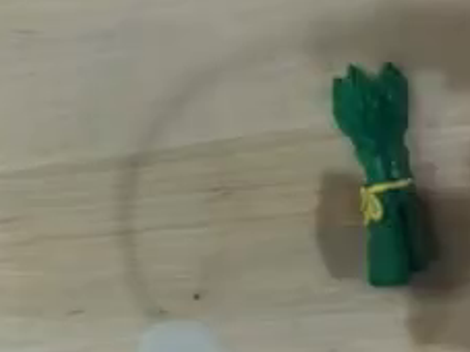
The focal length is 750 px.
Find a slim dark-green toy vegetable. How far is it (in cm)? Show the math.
Pixel: (384, 174)
Opposite edges: (366, 71), (395, 286)
Span in the image = √((395 − 366)² + (286 − 71)²) = 217 px
Actual span ≈ 9.8 cm
Depth = focal length × actual span / span in the image = 750 × 9.8 / 217 = 33.9 cm
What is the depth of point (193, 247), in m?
0.379
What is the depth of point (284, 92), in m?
0.360
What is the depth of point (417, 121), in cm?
35.2
